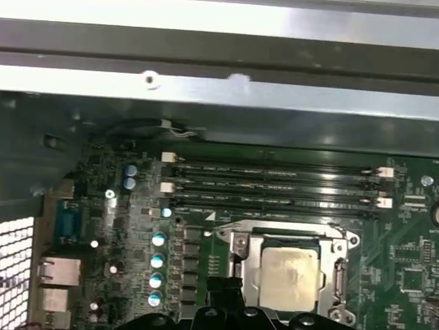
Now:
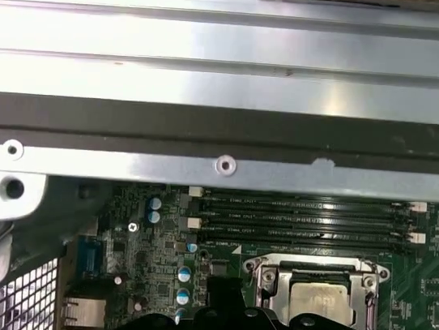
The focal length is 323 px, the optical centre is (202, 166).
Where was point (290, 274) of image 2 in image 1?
[261, 239]
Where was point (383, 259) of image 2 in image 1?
[353, 226]
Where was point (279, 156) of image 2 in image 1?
[199, 71]
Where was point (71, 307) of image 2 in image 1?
[47, 266]
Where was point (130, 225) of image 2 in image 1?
[107, 192]
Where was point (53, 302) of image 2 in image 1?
[28, 259]
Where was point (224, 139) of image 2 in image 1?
[148, 55]
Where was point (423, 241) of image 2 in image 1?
[390, 205]
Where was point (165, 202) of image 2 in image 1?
[141, 170]
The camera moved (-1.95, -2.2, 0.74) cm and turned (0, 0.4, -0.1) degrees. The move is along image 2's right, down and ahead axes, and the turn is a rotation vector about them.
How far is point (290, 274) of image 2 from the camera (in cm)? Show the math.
In image 1: (261, 239)
Lens distortion: small
Corrected for the turn = (261, 239) rotated by (0, -0.4, 0.1) degrees = (259, 239)
Shift in y = 239 - 274 = -35 px
Pixels from centre = 239 - 166 = 73 px
Depth = (focal length · move down - pixels from centre · move ahead) / shift = (323 · (-2.2) - 73 · 0.74) / (-35) = (-710.6 - 54.02) / (-35) = -764.62 / (-35) = 21.8 cm
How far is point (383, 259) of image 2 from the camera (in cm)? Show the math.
In image 1: (353, 226)
Lens distortion: small
Corrected for the turn = (353, 226) rotated by (0, -0.4, 0.1) degrees = (350, 226)
Shift in x = 350 - 383 = -33 px
Pixels from centre = 350 - 202 = 148 px
Depth = (focal length · move right - pixels from centre · move ahead) / shift = (323 · (-1.95) - 148 · 0.74) / (-33) = (-629.85 - 109.52) / (-33) = -739.37 / (-33) = 22.4 cm
